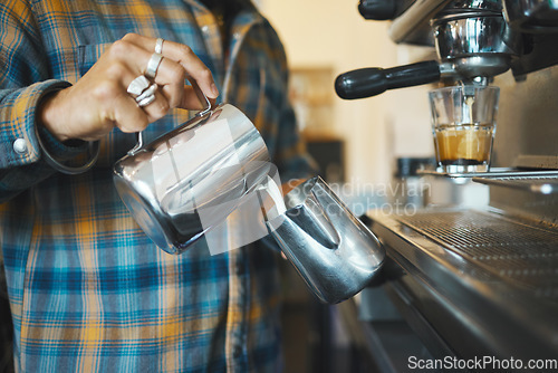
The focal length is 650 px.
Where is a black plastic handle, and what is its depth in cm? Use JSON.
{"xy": [385, 79], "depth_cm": 62.1}
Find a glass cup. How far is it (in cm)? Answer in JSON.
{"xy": [463, 126], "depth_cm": 65.2}
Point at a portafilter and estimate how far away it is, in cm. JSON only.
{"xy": [455, 53], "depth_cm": 61.0}
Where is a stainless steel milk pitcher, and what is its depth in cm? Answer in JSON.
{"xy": [192, 175], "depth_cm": 54.9}
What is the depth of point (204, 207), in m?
0.553
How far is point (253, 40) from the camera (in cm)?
91.7
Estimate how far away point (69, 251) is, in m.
0.709
